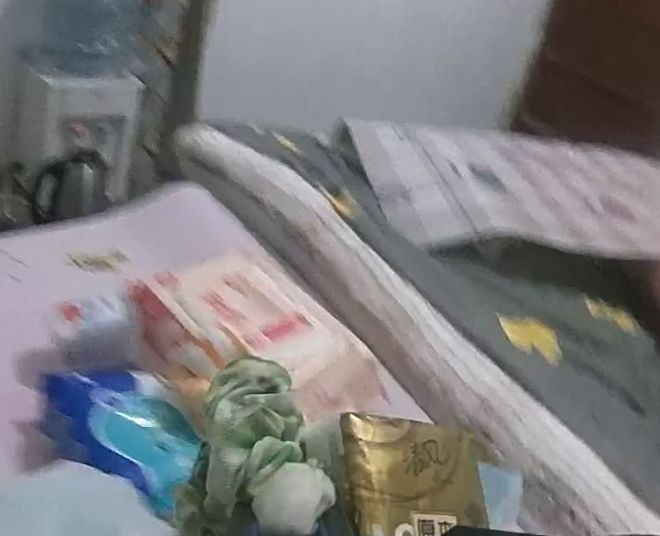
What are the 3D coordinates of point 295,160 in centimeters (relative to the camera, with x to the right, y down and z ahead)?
(-4.0, -12.7, 76.3)

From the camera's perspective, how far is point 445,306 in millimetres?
550

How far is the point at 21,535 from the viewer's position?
0.203 metres

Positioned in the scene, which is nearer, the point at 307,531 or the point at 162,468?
the point at 307,531

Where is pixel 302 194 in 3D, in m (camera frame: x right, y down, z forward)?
(-0.027, -0.073, 0.648)

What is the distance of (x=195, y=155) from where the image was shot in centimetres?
77.1

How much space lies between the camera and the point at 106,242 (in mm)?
615

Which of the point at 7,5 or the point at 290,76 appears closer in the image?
the point at 7,5

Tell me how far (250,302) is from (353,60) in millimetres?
1919

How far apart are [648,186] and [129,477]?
937mm

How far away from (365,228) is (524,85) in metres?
2.477

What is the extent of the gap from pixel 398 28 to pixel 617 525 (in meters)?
2.152

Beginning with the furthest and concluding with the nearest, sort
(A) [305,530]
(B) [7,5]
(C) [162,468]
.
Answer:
1. (B) [7,5]
2. (C) [162,468]
3. (A) [305,530]

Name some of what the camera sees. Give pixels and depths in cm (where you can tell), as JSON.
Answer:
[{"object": "green-and-white cloth scrunchie", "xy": [260, 448], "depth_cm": 14.4}, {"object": "water dispenser", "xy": [81, 76]}, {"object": "rolled blanket", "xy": [369, 285], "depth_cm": 55.8}]

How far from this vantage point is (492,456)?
0.453 m

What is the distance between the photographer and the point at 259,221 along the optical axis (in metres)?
0.664

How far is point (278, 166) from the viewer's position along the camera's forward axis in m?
0.705

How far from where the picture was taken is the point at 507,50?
104.82 inches
